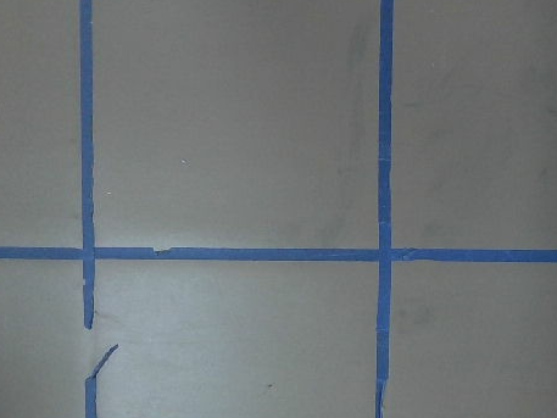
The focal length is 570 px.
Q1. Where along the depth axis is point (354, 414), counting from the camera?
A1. Somewhere near 18.2 in.

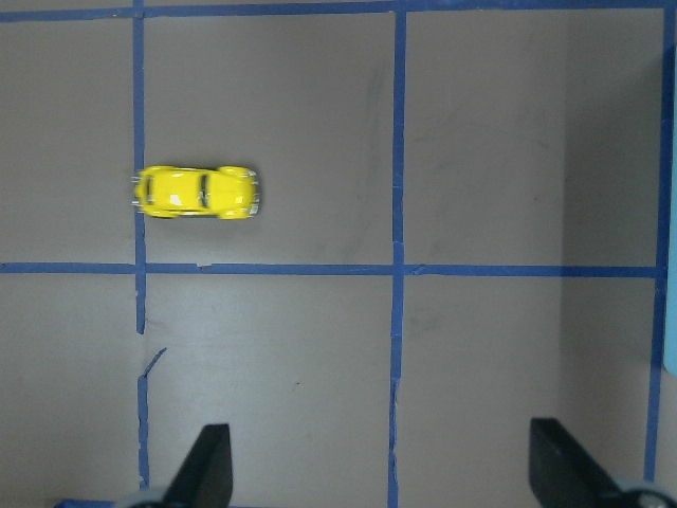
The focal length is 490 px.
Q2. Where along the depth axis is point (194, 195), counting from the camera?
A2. Somewhere near 17.5 in.

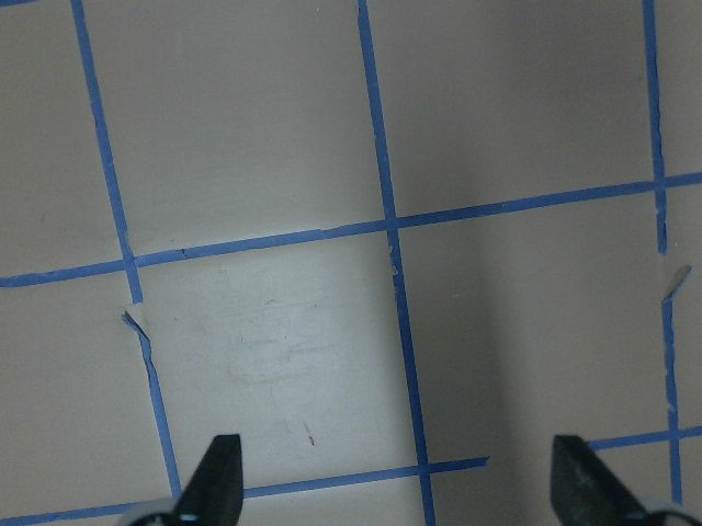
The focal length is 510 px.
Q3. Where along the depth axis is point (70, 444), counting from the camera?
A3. Somewhere near 19.4 in.

